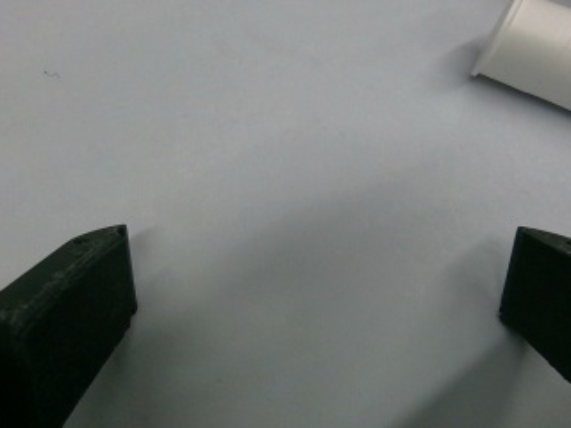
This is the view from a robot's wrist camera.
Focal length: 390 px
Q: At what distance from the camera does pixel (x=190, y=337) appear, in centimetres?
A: About 9.6 cm
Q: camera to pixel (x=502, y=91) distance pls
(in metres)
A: About 0.129 m
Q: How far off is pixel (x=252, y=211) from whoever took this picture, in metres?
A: About 0.111 m
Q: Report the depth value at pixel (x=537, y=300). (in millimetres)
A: About 76 mm
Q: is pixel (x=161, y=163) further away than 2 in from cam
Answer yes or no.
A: Yes
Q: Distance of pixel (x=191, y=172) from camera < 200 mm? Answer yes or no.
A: Yes
